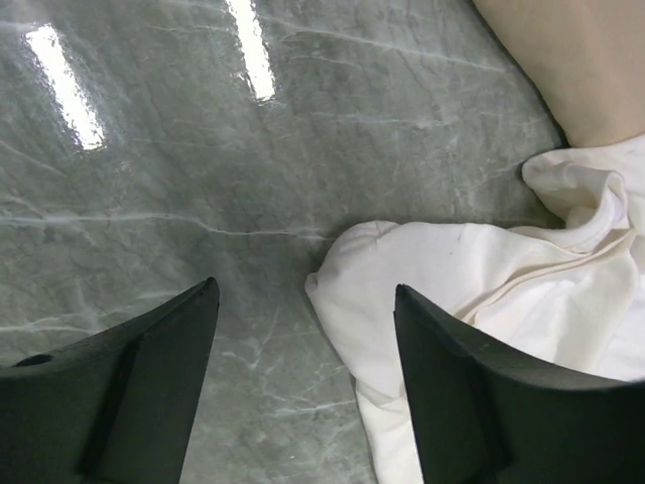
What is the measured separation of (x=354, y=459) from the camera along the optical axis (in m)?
0.314

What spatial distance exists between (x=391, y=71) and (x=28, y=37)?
16.2 centimetres

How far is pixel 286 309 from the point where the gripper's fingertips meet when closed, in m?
0.096

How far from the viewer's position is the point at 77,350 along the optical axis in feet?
0.269

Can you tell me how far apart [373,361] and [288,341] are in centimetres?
5.6

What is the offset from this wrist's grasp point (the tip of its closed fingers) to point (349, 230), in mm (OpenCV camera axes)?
(21, -25, 67)

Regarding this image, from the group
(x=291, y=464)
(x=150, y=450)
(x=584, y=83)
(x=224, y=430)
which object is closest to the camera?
(x=150, y=450)

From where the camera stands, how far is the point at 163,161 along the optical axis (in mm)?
188

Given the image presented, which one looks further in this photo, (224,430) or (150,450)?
(224,430)

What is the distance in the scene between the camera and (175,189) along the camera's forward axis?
0.195 metres

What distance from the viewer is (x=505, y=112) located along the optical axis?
238 mm

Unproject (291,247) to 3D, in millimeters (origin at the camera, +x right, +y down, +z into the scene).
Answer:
(-17, 2, 227)

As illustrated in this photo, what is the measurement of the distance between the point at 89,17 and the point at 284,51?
0.082 metres

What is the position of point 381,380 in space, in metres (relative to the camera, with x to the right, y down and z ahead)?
(0.040, 0.091, 0.263)

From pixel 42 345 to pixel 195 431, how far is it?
10.7 cm

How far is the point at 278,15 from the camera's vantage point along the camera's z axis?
180 millimetres

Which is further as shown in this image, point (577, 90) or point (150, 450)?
point (577, 90)

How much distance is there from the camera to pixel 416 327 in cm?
11.6

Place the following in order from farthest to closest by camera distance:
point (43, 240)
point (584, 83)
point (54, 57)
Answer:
1. point (584, 83)
2. point (43, 240)
3. point (54, 57)

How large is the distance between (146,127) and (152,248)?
60 millimetres

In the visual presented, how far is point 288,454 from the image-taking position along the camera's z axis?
29.0cm

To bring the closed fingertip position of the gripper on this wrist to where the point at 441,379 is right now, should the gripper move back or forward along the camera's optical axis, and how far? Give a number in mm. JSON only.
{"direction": "back", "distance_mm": 58}

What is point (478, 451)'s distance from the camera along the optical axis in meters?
0.071

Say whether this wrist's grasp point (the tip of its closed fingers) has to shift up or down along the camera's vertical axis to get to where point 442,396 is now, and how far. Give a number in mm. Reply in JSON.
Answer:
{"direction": "down", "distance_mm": 18}

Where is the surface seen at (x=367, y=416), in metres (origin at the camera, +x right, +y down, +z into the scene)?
(0.035, 0.129, 0.294)

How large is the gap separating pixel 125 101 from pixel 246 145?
57mm

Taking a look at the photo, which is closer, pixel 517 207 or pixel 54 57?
pixel 54 57
